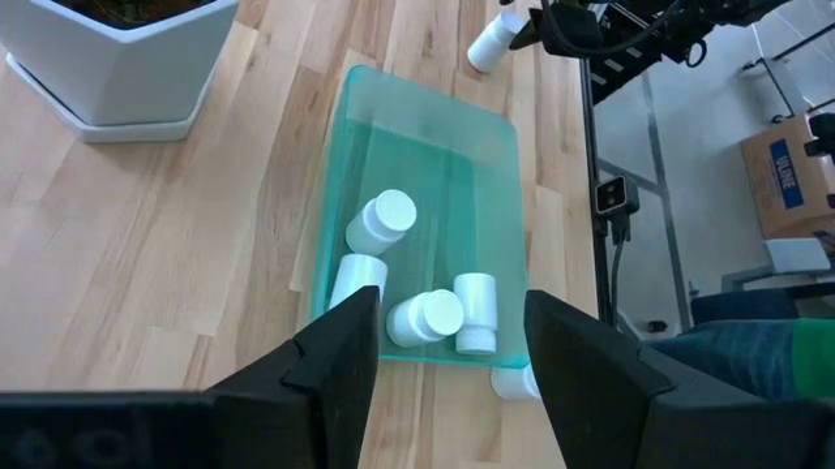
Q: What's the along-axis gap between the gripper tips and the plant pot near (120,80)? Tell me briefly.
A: 174 mm from the fingertips.
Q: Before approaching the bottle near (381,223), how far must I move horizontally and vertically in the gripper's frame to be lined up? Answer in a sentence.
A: It's 41 mm to the left and 47 mm down in the gripper's frame.
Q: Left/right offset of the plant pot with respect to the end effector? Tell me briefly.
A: My estimate is 193 mm to the left.
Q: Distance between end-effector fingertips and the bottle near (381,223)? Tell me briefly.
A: I'd put it at 228 mm.
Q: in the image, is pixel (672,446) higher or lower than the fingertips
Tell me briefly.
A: In the image, pixel (672,446) appears lower than the fingertips.
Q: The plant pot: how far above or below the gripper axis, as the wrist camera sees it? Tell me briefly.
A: Move 59 mm up.
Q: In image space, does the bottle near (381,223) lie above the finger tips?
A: Yes.
